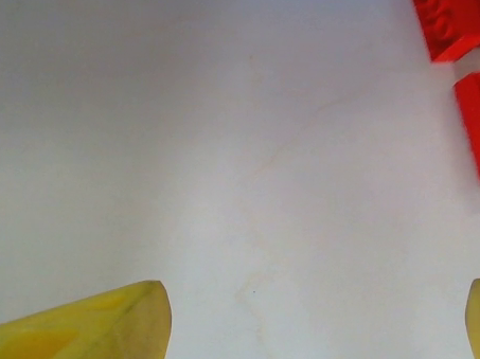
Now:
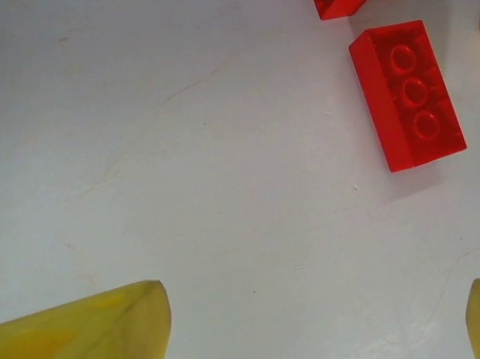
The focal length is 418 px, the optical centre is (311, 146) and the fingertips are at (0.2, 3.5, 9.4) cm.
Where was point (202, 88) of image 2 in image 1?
[343, 105]
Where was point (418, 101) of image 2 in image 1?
out of view
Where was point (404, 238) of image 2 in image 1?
out of view
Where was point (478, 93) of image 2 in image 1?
out of view
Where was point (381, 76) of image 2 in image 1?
out of view
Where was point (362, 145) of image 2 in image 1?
[460, 164]
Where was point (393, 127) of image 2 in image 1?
out of view
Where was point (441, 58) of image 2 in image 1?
out of view
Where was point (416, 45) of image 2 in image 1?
out of view
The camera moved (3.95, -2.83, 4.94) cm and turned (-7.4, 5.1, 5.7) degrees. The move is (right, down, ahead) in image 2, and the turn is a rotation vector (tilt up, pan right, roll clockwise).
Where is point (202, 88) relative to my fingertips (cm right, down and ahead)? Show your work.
Match in image 1: (343, 105)
Lens distortion: small
Corrected for the turn = (343, 105) rotated by (7.4, -5.1, -5.7) degrees = (299, 49)
Shift in x = 299 - 202 = 97 px
Pixels from centre = 299 - 311 = -12 px
Depth = (focal length * move right - pixels from centre * move ahead) / shift = (418 * 3.95 - (-12) * 4.94) / 97 = (1651.1 - (-59.28)) / 97 = 1710.38 / 97 = 17.6 cm
Right of the camera = (x - centre x) * depth / focal length = (202 - 311) * 17.6 / 418 = -4.6 cm
Down from the camera = (y - centre y) * depth / focal length = (88 - 146) * 17.6 / 418 = -2.4 cm
From the fingertips = (right, down, depth) - fingertips = (-4.6, -2.4, 17.6) - (0.2, 3.5, 9.4) = (-4.8, -5.9, 8.2) cm
Between the fingers? no
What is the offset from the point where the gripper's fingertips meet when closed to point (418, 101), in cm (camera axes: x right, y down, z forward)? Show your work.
Match in image 1: out of view, so can't triangulate
Depth by eye: about 18.6 cm
Right of the camera = (x - centre x) * depth / focal length = (418 - 311) * 18.6 / 418 = 4.8 cm
Down from the camera = (y - centre y) * depth / focal length = (101 - 146) * 18.6 / 418 = -2.0 cm
From the fingertips = (right, down, depth) - fingertips = (4.8, -2.0, 18.6) - (0.2, 3.5, 9.4) = (4.6, -5.5, 9.2) cm
Between the fingers? no
